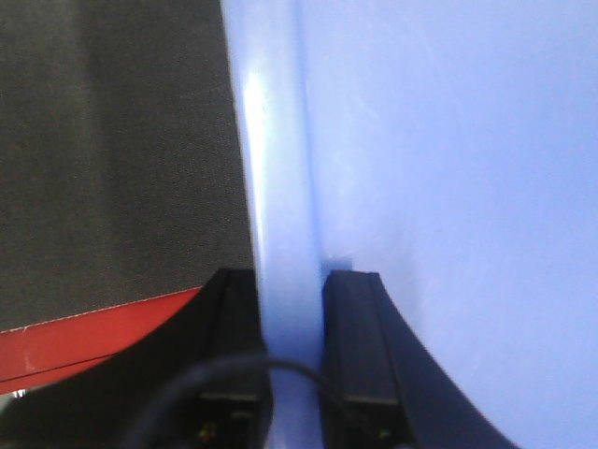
Give the depth of the surface at (490, 145) relative to the camera. No need to be exact. Spell it out.

One hundred forty-one millimetres.

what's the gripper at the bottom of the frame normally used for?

It's used to grasp and hold objects.

i need the depth for the spot at (448, 187)
No need to be exact. Spell it out.

One hundred forty millimetres.

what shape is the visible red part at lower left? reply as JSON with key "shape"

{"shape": "long straight strip"}

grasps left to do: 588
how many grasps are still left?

588 grasps

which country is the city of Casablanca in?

Casablanca is in Morocco.

From the camera's point of view, which is nearer: the surface at (25, 267) or the surface at (537, 123)?

The surface at (537, 123).

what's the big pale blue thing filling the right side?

smooth pale blue piece with a rim, possibly a tray

need distance the surface at (340, 22) to the spot at (448, 187)
No need to be exact. Spell it out.

Fifty-nine millimetres.

